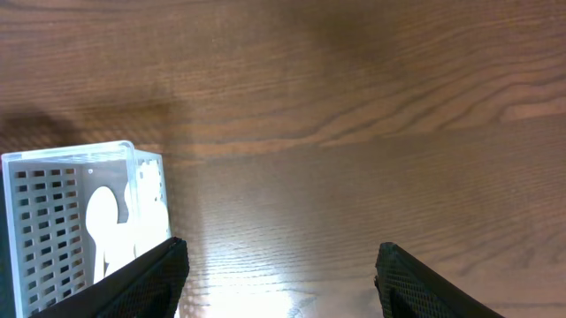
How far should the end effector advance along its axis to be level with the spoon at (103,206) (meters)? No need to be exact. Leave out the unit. 0.22
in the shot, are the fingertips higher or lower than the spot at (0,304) higher
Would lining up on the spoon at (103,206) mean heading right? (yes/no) no
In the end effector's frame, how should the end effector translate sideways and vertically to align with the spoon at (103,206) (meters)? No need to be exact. 0.22 left and 0.13 down
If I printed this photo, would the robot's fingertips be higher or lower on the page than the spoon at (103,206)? lower
